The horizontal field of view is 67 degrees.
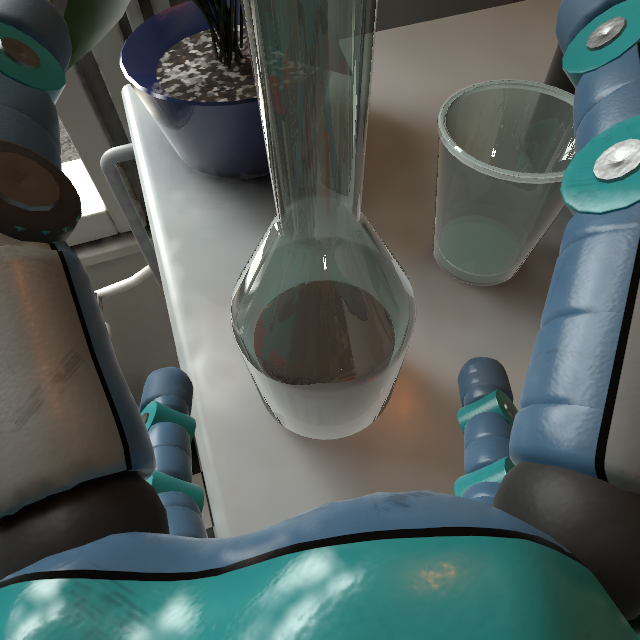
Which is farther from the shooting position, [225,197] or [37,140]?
[225,197]

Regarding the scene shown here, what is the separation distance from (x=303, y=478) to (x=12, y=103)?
20.1 centimetres

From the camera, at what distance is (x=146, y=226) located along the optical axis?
92.0 cm

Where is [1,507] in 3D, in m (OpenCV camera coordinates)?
(-0.028, 0.017, 0.043)

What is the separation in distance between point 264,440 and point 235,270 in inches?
4.54

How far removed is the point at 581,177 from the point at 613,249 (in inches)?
0.55

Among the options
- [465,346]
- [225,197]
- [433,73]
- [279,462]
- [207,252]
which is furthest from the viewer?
[433,73]

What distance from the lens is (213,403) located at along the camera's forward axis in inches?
10.10

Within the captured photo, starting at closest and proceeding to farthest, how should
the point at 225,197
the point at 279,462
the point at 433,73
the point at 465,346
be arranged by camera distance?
the point at 279,462 → the point at 465,346 → the point at 225,197 → the point at 433,73

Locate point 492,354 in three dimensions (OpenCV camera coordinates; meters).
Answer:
(0.096, 0.019, 0.268)

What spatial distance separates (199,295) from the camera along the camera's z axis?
0.976ft

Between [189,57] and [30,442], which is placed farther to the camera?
[189,57]

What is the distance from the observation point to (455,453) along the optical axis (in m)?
0.238

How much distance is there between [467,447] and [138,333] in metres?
1.118

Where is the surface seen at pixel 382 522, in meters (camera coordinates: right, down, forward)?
(0.004, 0.014, 0.034)

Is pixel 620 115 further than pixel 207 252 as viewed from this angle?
No

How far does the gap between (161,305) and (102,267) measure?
175 mm

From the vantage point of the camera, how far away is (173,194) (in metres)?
0.350

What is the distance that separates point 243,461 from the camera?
0.238m

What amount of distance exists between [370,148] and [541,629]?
37.7 centimetres

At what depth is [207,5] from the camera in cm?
30.5

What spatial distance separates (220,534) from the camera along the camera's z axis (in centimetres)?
22.2

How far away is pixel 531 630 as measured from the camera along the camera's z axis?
29 millimetres
